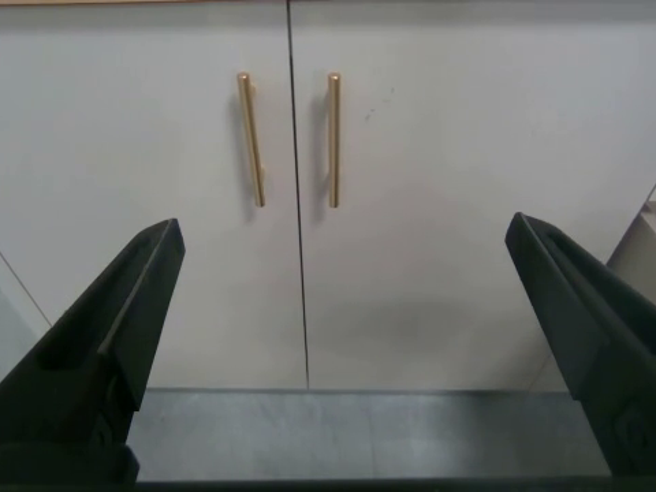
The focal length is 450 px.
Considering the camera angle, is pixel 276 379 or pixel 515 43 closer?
pixel 515 43

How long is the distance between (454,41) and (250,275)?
0.336 meters

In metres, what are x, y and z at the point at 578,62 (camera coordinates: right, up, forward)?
(0.210, 0.154, 0.377)

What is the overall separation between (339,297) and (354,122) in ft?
0.806

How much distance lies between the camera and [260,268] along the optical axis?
53.8 centimetres

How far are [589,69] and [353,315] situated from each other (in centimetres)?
38.1

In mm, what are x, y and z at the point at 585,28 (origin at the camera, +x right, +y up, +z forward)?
(205, 174, 358)

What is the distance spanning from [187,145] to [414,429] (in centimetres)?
64.8

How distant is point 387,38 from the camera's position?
14.14 inches

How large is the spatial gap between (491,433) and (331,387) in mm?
319

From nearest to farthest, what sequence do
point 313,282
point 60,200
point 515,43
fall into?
point 515,43 < point 60,200 < point 313,282

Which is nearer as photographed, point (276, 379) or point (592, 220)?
point (592, 220)

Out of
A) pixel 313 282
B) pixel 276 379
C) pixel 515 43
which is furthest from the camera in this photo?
pixel 276 379

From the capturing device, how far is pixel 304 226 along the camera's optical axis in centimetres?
49.3

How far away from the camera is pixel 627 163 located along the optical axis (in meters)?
0.449

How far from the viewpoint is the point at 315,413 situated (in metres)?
0.821

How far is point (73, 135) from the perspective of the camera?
0.413m

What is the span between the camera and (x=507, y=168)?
449 millimetres

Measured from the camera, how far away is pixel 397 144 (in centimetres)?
42.6

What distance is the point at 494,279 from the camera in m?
0.563

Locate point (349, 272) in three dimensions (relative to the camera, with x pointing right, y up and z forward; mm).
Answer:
(26, -33, 547)

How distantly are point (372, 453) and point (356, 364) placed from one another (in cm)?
21.1

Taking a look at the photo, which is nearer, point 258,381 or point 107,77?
point 107,77
